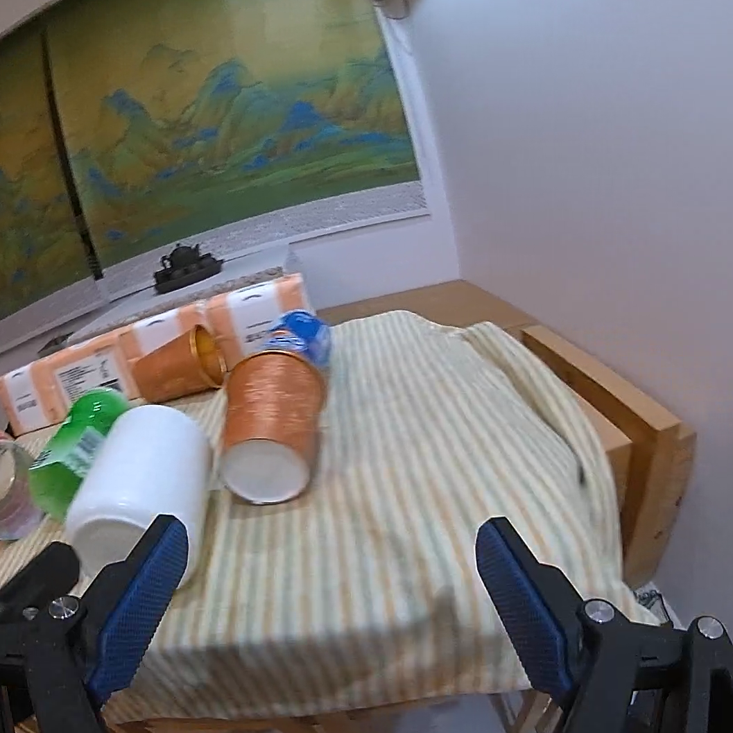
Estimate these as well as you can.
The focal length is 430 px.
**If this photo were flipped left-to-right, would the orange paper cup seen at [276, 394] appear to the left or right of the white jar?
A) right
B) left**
B

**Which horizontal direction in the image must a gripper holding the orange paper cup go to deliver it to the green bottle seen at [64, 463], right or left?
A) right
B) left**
B

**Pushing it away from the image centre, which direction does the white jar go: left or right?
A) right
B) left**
B

